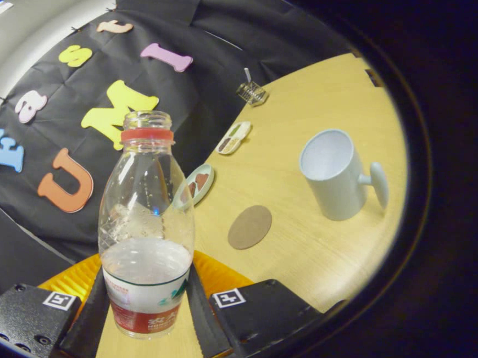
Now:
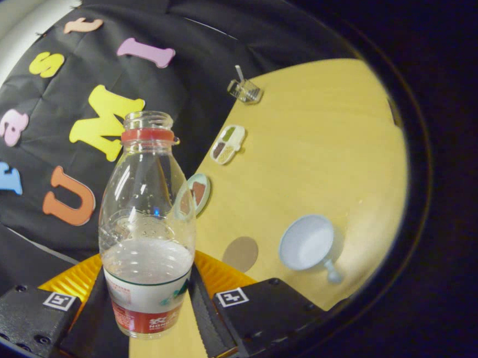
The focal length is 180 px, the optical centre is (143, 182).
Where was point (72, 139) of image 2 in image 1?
[83, 124]
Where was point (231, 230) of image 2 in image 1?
[236, 203]
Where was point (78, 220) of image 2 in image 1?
[72, 207]
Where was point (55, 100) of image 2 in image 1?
[75, 87]
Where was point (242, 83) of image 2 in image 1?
[249, 86]
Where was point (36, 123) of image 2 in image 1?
[53, 105]
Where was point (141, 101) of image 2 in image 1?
[155, 99]
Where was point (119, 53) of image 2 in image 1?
[142, 55]
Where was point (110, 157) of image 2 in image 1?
[117, 146]
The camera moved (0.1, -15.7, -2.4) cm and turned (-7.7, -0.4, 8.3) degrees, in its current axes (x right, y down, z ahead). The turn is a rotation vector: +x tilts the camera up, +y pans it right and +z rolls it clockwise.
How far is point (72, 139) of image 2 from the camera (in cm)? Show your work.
Match in image 1: (83, 124)
Lens distortion: too large to triangulate
Depth ~ 80.4 cm
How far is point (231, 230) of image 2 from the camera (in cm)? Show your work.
Match in image 1: (236, 203)
Lens distortion: too large to triangulate
Depth ~ 38.3 cm
